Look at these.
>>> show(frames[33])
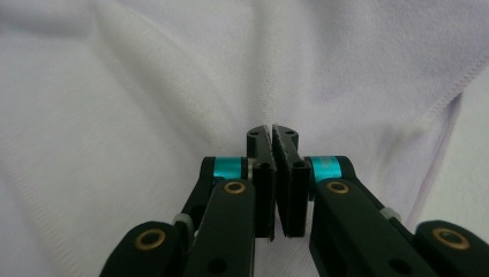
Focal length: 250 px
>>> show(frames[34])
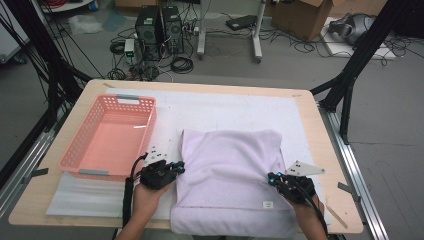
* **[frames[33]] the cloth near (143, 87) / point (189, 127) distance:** 5.2 cm.
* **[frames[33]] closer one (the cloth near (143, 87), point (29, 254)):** Point (29, 254).
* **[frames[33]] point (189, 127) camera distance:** 14.2 cm.
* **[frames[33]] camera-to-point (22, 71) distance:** 18.5 cm.
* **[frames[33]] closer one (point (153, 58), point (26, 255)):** Point (26, 255).
